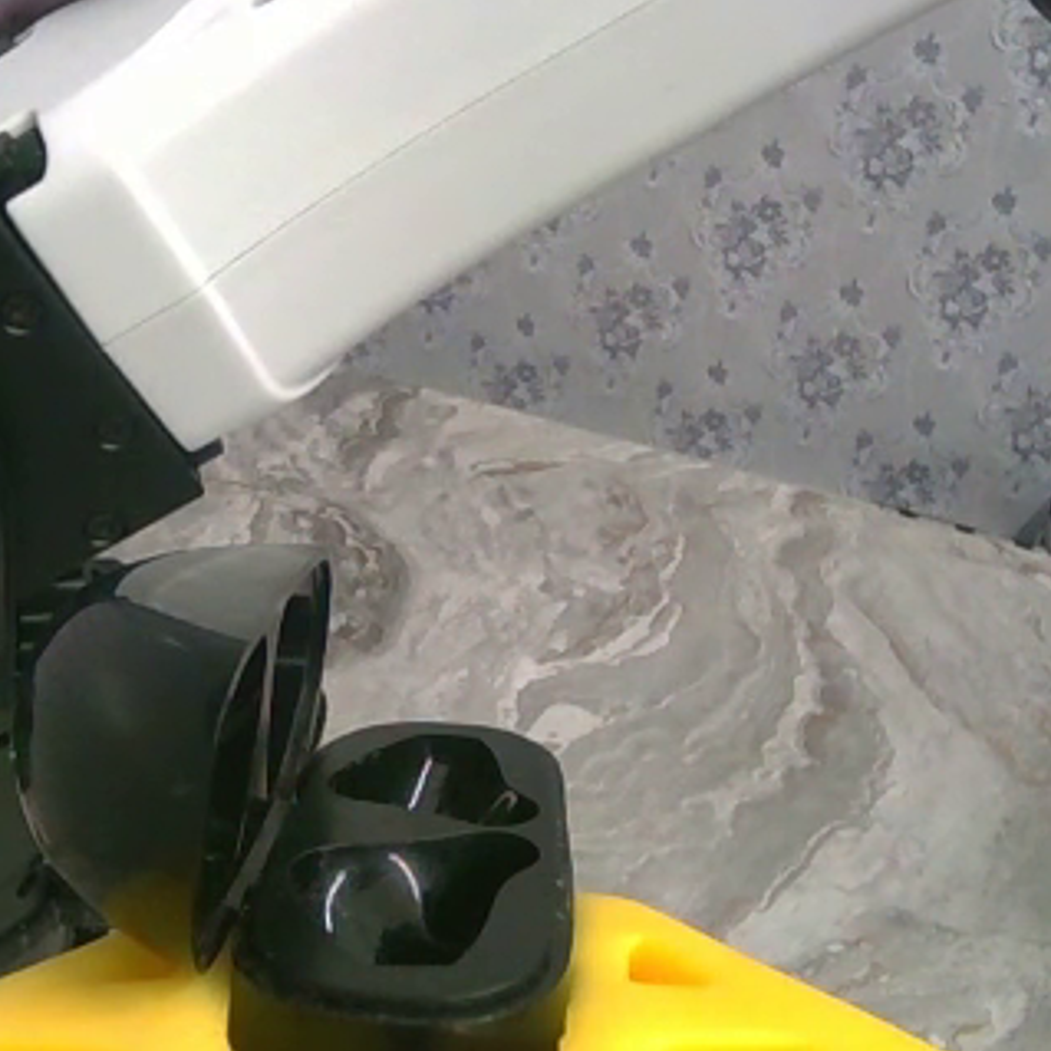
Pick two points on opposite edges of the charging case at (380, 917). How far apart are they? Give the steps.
True size ≈ 2.5 cm
Edge pixels: (103, 917), (571, 917)
Size in the image = 571 - 103 = 468 px
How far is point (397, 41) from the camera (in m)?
0.152
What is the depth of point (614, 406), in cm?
77.0
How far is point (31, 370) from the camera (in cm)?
16.2
